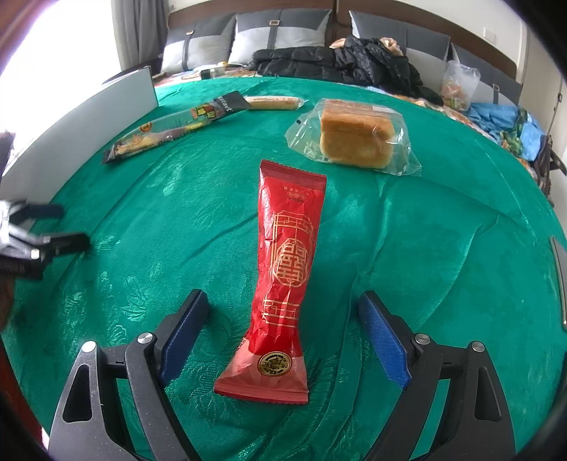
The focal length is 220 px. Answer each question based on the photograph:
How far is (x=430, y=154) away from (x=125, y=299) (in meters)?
0.34

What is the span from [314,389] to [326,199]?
0.419ft

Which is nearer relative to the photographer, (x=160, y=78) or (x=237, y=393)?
(x=237, y=393)

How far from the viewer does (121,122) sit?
283mm

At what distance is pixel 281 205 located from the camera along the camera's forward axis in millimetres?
103

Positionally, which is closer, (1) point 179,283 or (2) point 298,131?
(1) point 179,283

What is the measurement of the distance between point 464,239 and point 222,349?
0.640 ft

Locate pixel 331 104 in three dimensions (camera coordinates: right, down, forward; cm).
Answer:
(4.9, -12.6, 18.1)

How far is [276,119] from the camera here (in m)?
0.26

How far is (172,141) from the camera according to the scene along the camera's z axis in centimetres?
23.5

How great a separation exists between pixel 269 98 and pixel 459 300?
32.6 cm

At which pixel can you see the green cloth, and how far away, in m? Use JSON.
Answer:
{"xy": [442, 248], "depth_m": 0.131}

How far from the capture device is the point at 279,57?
72.2 centimetres

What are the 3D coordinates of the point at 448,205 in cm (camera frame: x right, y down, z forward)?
(15.6, -2.7, 15.8)

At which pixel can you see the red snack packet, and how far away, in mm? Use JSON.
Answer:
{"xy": [287, 262], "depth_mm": 92}

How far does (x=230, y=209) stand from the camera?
0.514 feet

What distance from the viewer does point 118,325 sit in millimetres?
100

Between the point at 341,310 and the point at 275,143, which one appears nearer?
the point at 341,310

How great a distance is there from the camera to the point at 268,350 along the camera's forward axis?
0.260 feet
